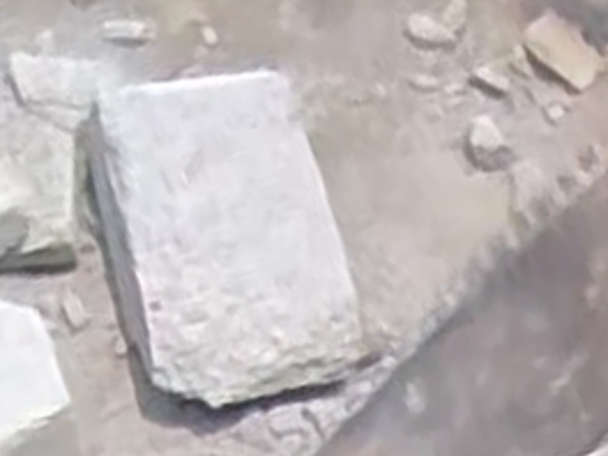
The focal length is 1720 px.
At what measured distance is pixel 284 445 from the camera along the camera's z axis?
623 millimetres

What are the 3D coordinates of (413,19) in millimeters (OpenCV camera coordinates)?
(46, -89, 751)

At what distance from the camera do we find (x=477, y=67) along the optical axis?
741mm

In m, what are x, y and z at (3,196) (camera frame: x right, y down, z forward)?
(-0.094, -0.010, 0.534)

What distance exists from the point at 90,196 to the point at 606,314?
0.201m

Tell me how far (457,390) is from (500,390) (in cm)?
1.5

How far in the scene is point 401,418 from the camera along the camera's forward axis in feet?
2.017

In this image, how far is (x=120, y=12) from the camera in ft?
2.480

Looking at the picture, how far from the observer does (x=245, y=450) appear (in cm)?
61.9

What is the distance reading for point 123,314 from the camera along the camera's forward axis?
0.633m

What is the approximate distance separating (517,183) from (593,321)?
0.274 ft

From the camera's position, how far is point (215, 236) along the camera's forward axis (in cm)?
62.5

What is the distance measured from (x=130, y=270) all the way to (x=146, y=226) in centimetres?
1.8

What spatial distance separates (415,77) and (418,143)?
0.116 feet

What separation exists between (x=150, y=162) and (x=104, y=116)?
30mm

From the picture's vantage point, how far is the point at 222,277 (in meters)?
0.617

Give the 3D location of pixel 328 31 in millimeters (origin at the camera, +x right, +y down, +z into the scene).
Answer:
(10, -84, 746)

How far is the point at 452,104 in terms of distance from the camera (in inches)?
28.80
